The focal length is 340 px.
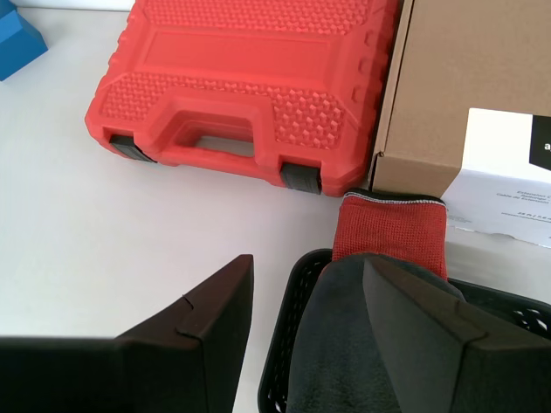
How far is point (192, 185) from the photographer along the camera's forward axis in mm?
354

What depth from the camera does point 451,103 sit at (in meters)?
0.21

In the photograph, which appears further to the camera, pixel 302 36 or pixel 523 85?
pixel 302 36

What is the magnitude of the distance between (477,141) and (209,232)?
239 mm

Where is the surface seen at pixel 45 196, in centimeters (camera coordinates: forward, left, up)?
(39.2, 26.7, 1.1)

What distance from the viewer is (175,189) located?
35.7 cm

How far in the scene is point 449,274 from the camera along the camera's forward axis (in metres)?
0.27

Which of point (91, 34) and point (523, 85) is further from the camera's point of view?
point (91, 34)

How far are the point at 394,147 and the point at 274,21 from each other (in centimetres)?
18.2

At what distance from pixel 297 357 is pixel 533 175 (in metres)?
0.18

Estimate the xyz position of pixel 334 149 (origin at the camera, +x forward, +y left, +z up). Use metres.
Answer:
(0.266, -0.046, 0.045)

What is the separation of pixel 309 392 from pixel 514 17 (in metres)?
0.28

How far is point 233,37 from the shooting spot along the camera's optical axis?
12.46 inches

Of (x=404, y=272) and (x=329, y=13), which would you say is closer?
(x=404, y=272)

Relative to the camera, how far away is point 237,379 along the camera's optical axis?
84 mm

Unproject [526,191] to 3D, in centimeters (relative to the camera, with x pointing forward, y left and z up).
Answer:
(20.2, -15.4, 0.9)

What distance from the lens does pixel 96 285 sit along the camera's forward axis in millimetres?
345

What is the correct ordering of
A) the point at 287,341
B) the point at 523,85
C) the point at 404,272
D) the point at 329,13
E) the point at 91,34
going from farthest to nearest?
the point at 91,34, the point at 329,13, the point at 287,341, the point at 523,85, the point at 404,272

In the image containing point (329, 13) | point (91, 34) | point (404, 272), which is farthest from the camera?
point (91, 34)

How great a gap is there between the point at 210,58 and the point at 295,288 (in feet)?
0.73

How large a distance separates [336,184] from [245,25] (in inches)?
6.94

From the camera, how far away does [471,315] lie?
0.07m

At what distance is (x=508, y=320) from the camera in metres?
0.25
